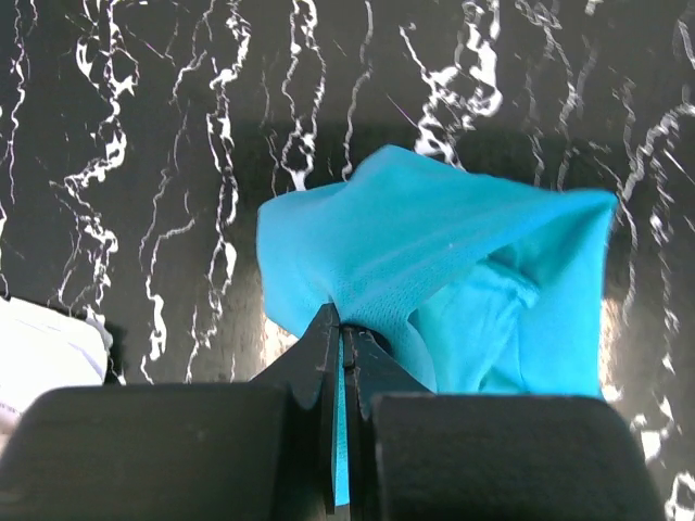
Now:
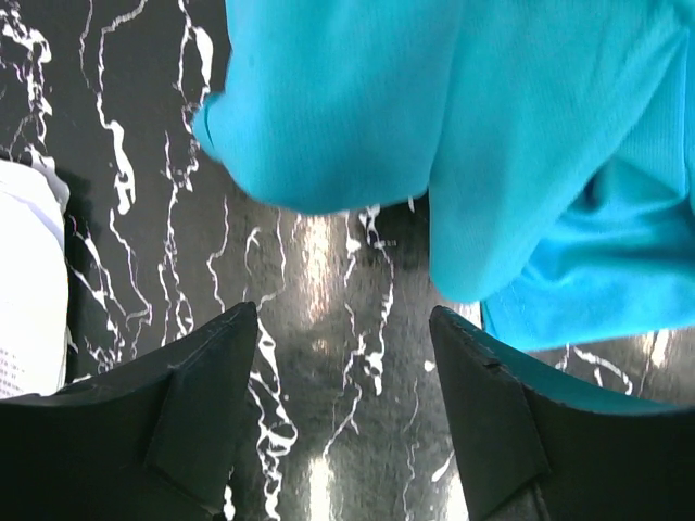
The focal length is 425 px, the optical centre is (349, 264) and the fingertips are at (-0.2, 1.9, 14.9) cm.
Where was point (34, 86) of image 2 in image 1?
[100, 266]
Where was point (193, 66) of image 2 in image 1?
[221, 266]
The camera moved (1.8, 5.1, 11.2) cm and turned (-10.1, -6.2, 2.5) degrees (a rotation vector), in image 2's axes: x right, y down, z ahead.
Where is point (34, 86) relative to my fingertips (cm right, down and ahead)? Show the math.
Same point in image 1: (100, 266)
Lens distortion: small
Without the rotation = (100, 266) rotated by (10.1, 6.2, -2.5) degrees = (155, 202)
Shift in x = 155 − 34 = 121 px
Pixels from centre = 155 − 349 = -194 px
Depth = (focal length × move right − pixels from centre × move ahead) ÷ shift = (425 × 1.8 − (-194) × 11.2) ÷ 121 = (765 − (-2172.8)) ÷ 121 = 2937.8 ÷ 121 = 24.3 cm
Right of the camera ≈ -18.3 cm
Down from the camera ≈ -10.3 cm
From the fingertips = (right, down, depth) − fingertips = (-18.3, -10.3, 24.3) − (-0.2, 1.9, 14.9) = (-18.1, -12.2, 9.4) cm
Would closing now pinch that exact spot? no
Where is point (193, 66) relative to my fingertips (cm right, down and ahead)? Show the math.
Same point in image 1: (221, 266)
Lens distortion: small
Without the rotation = (221, 266) rotated by (10.1, 6.2, -2.5) degrees = (267, 196)
Shift in y = 196 − 66 = 130 px
Pixels from centre = 196 − 264 = -68 px
Depth = (focal length × move down − pixels from centre × move ahead) ÷ shift = (425 × 5.1 − (-68) × 11.2) ÷ 130 = (2167.5 − (-761.6)) ÷ 130 = 2929.1 ÷ 130 = 22.5 cm
Right of the camera = (x − centre x) × depth ÷ focal length = (193 − 349) × 22.5 ÷ 425 = -8.3 cm
Down from the camera = (y − centre y) × depth ÷ focal length = (66 − 264) × 22.5 ÷ 425 = -10.5 cm
From the fingertips = (right, down, depth) − fingertips = (-8.3, -10.5, 22.5) − (-0.2, 1.9, 14.9) = (-8.1, -12.4, 7.6) cm
Would closing now pinch that exact spot? no
